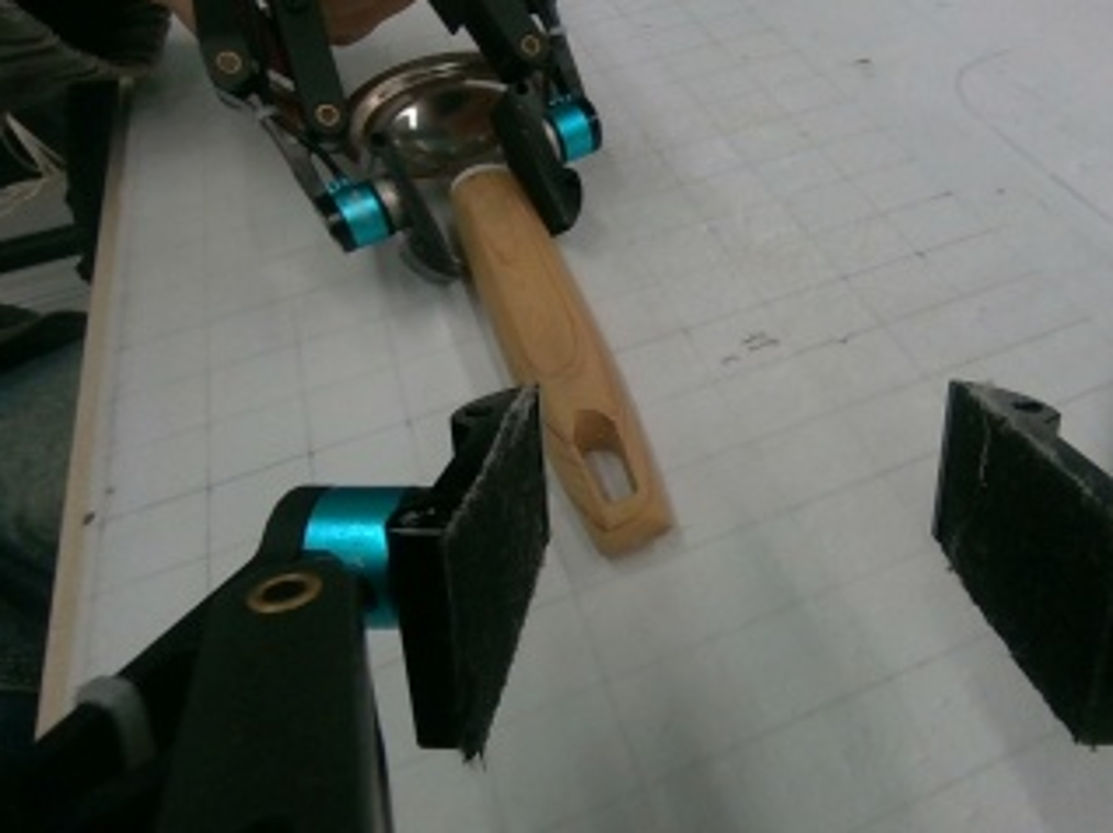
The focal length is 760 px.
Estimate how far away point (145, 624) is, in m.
0.156
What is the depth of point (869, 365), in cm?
18.7
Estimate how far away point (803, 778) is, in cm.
13.1
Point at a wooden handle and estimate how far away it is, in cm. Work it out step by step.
Pixel: (554, 348)
Edge pixels: (513, 377), (599, 338)
Size in pixels = sqrt((599 - 513)**2 + (377 - 338)**2) = 94 px
True size ~ 2.2 cm
Depth = focal length * true size / size in pixels = 760 * 2.2 / 94 = 17.8 cm
